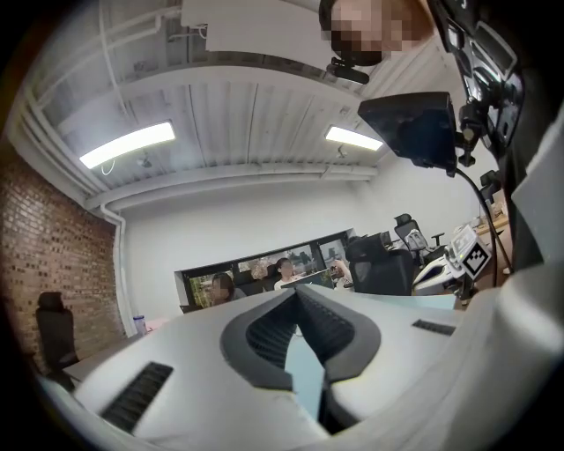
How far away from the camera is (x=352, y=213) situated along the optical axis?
293.7 centimetres

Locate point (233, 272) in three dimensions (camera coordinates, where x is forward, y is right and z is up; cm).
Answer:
(207.1, -87.3, -84.7)

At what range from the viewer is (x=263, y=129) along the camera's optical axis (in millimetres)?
1657

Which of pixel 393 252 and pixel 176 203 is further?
pixel 176 203

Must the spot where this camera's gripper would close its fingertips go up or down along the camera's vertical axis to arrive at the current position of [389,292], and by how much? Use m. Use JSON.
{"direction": "down", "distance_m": 0.371}

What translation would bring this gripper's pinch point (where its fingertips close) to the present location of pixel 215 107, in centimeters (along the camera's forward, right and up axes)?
(102.1, -81.6, 137.7)

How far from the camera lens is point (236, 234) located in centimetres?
209.4

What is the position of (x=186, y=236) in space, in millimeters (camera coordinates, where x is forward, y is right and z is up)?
(1809, -1572, -225)

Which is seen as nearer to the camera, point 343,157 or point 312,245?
point 343,157

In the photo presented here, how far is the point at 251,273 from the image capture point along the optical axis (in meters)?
1.71

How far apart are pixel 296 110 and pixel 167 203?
2496 millimetres

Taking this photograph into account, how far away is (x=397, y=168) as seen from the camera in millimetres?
2220

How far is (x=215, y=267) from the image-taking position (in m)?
2.00

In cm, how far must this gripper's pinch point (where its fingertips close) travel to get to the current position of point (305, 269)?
251.0

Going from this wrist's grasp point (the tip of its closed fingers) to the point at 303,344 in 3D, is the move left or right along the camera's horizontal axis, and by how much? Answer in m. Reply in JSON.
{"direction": "right", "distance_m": 0.070}

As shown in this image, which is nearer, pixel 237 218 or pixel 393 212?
pixel 237 218

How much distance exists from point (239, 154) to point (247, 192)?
26.75 inches

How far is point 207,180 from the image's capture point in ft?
5.51

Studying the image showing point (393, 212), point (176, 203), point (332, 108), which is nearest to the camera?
point (332, 108)

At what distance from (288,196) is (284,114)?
1.43m

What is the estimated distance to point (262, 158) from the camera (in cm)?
220.4

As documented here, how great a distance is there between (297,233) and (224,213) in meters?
1.34

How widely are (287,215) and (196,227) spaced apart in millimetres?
1597

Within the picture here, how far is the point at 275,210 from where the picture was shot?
2422 mm

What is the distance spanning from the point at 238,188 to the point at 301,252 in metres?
1.70

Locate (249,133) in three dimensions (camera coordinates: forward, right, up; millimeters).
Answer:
(1658, -516, 1270)

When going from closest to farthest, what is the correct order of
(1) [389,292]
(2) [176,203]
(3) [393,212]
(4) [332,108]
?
(1) [389,292]
(4) [332,108]
(2) [176,203]
(3) [393,212]
